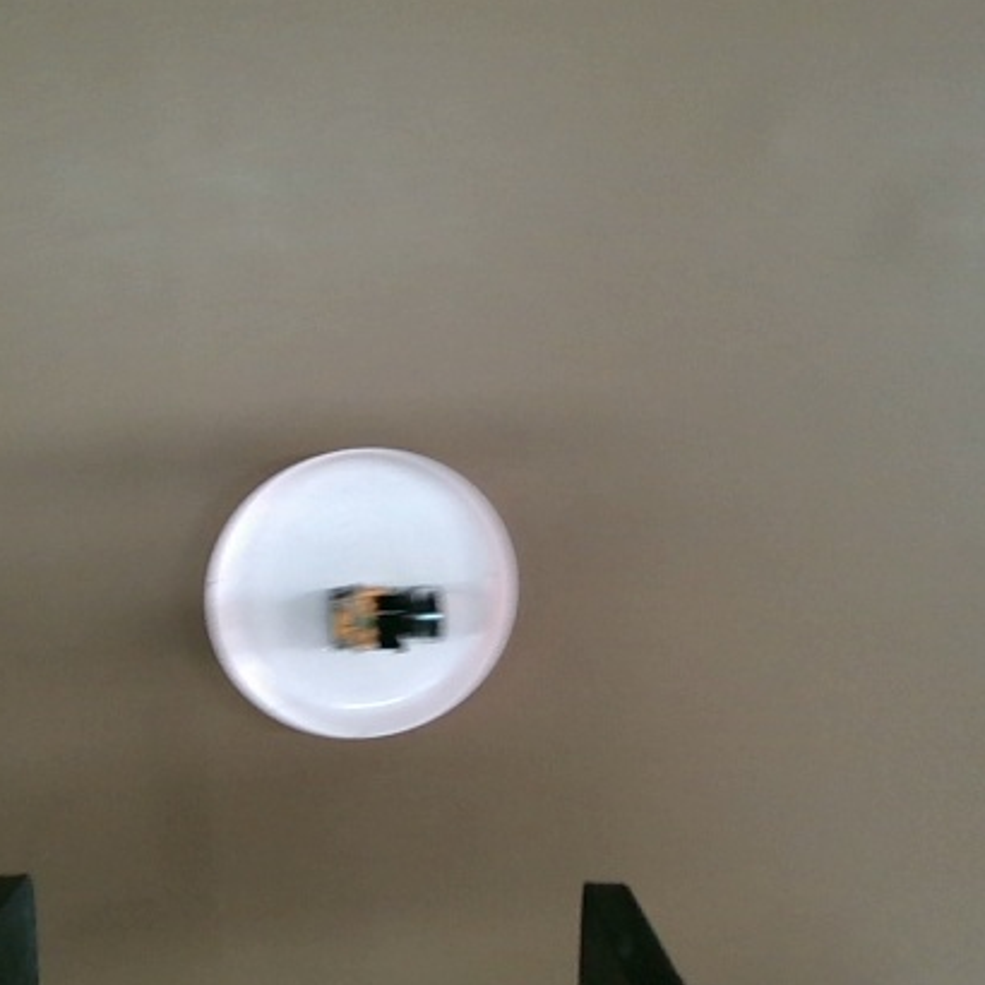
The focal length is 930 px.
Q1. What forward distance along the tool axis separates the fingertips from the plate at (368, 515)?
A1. 41.7 cm.

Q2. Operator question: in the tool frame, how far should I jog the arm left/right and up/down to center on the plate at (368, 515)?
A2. 0.9 cm right, 4.3 cm up.

